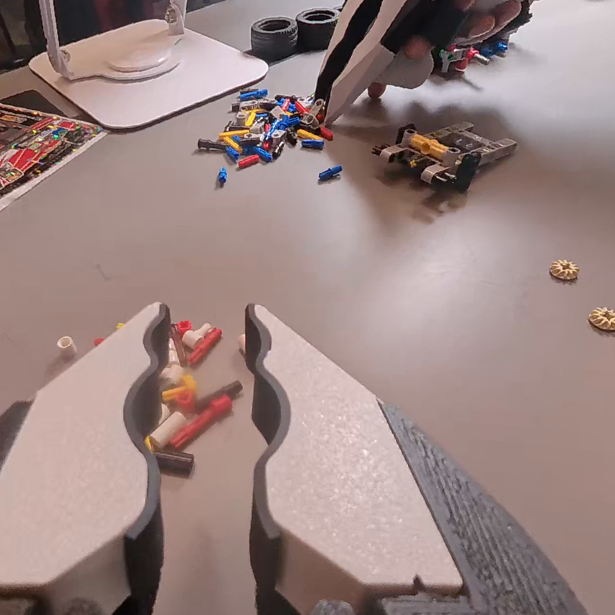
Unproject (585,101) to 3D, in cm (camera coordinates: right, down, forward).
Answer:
(19.4, -14.6, 42.2)

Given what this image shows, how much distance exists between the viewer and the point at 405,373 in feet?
0.770

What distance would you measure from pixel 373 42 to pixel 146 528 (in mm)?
360

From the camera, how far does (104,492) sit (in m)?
0.069

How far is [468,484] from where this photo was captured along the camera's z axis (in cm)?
8.3

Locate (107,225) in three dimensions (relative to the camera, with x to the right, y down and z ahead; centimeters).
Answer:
(-13.3, -5.4, 30.6)

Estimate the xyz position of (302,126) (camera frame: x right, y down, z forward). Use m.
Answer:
(-0.010, -0.135, 0.390)

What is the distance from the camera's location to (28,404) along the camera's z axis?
0.274ft

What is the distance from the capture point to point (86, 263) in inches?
10.95

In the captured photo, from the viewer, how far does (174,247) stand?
0.292 meters

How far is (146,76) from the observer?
45.0cm

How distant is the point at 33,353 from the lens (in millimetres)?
227

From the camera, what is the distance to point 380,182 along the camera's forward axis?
1.131 feet

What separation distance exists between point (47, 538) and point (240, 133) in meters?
0.362
